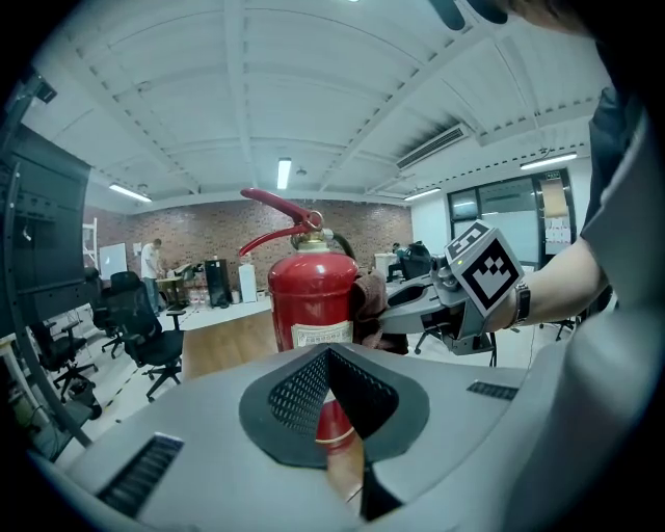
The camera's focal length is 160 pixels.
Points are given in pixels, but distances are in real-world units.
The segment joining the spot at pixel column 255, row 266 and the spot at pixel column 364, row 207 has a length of 351.5 cm.
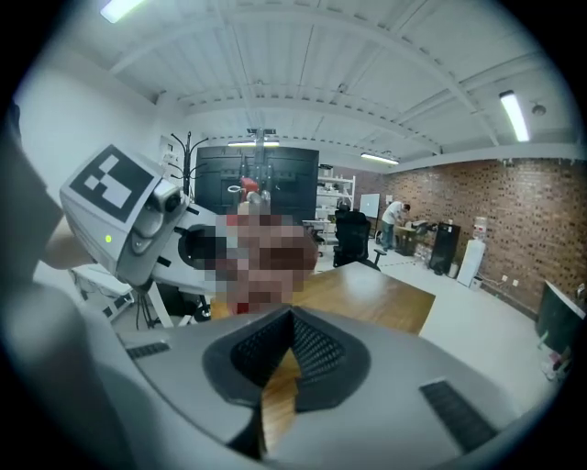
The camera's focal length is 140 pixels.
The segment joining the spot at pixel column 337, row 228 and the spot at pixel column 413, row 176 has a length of 346.6 cm.
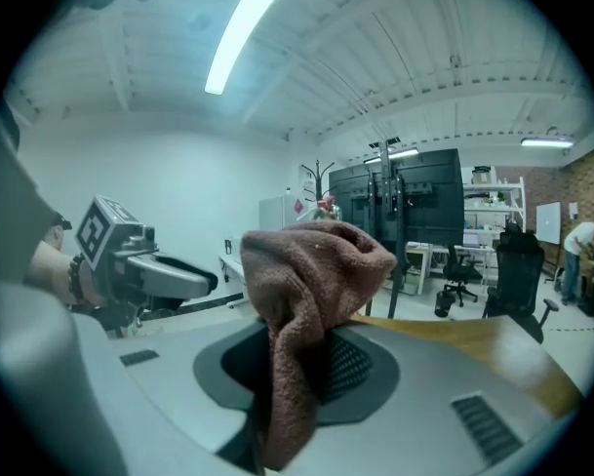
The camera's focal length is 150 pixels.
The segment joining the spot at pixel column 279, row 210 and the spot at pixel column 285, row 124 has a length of 169.6 cm.
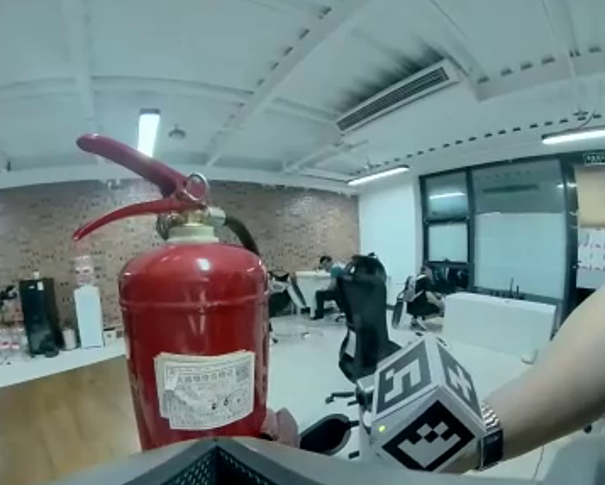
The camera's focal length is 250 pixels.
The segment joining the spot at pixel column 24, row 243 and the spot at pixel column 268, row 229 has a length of 394.8 cm.
